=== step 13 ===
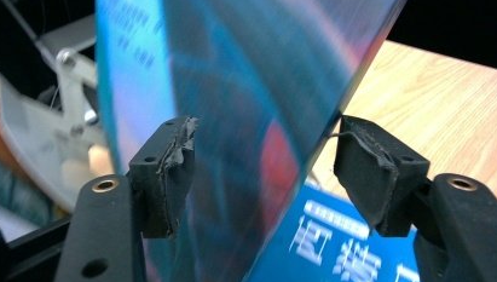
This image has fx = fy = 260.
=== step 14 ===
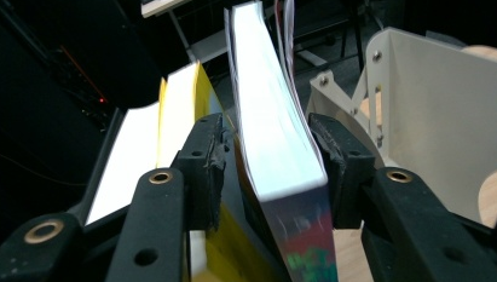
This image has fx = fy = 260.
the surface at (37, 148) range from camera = 1.3 meters
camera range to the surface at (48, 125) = 1.3 meters
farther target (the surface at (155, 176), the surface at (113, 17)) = the surface at (113, 17)
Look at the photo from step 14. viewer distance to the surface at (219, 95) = 1.9 meters
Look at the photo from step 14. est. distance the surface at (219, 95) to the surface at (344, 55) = 0.9 meters
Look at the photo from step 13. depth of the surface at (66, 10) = 1.5 meters
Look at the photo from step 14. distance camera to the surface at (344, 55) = 1.7 meters
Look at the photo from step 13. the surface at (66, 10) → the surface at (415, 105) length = 1.8 meters
